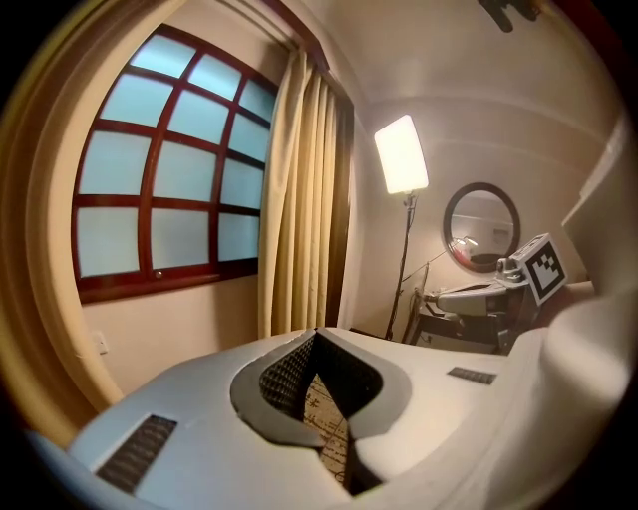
Q1. From this vantage point, how far off is the bright lamp (m)? Reply in plain English. If it isn't there, say "none".
A1. Looks like 0.694 m.

